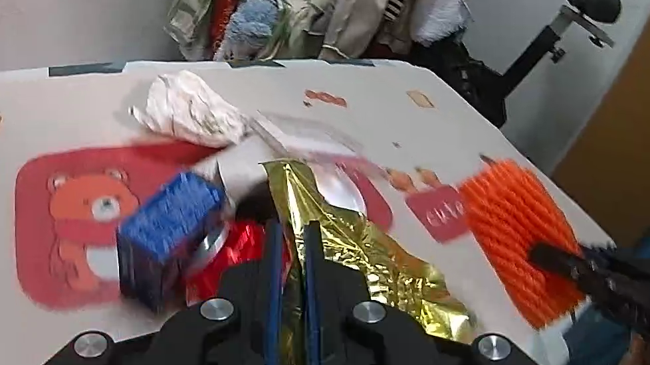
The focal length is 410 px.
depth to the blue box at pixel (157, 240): 25 centimetres
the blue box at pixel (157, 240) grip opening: 5 centimetres
